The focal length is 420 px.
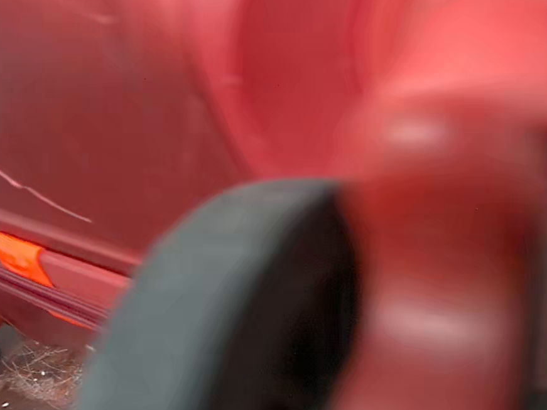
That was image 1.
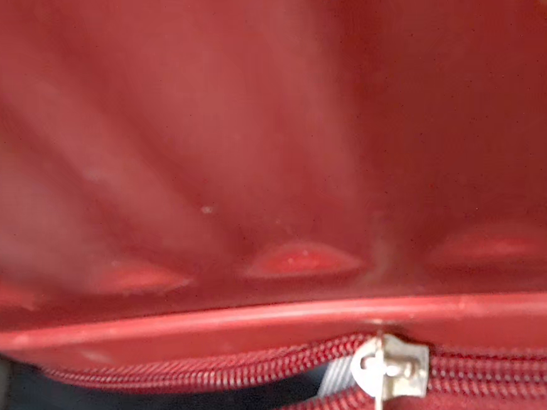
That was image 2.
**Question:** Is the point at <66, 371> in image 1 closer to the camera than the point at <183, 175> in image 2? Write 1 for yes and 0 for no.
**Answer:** 0

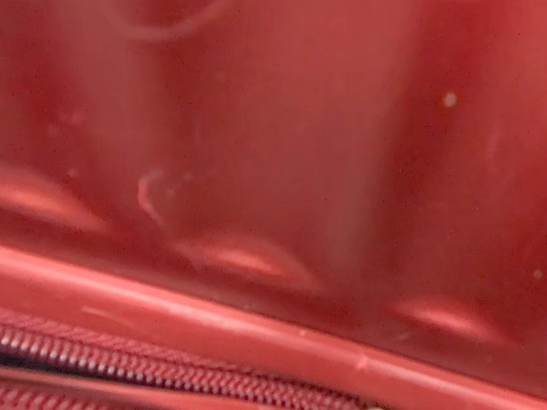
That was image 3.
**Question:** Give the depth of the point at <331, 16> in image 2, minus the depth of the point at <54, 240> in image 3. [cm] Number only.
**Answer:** -2.9

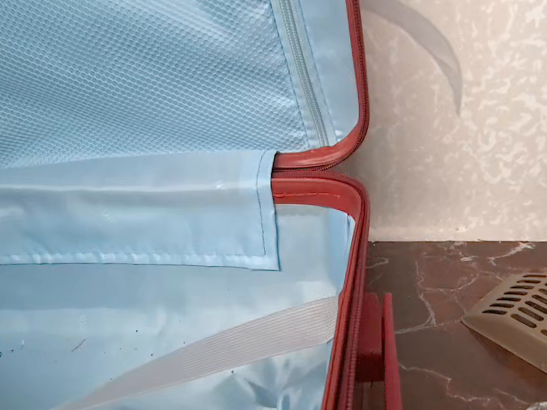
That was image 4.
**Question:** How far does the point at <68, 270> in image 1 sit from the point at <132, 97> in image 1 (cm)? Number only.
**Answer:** 7.6

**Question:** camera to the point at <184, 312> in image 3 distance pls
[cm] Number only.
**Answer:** 7.6

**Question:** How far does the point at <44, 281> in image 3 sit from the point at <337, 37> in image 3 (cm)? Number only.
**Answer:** 5.7

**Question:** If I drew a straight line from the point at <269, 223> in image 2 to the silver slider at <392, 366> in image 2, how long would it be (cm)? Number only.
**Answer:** 3.4

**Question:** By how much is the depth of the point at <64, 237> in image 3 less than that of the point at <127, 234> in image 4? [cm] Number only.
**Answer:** 26.9

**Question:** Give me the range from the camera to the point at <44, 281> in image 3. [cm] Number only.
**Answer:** 7.4

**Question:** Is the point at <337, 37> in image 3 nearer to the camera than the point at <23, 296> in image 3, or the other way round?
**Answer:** point at <337, 37> in image 3

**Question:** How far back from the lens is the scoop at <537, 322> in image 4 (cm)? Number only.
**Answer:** 27.9

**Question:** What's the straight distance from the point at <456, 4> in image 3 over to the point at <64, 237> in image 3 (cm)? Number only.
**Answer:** 6.2

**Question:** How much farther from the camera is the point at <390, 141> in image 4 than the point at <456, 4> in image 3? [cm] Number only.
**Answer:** 40.3

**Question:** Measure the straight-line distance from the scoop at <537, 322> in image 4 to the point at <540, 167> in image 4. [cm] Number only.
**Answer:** 19.5

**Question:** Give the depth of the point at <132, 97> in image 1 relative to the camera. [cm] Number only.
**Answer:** 9.8

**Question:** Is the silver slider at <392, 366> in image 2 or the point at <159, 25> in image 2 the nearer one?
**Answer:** point at <159, 25> in image 2

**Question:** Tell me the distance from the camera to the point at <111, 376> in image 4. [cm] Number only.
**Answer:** 33.3

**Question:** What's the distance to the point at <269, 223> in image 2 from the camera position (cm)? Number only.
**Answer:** 6.4

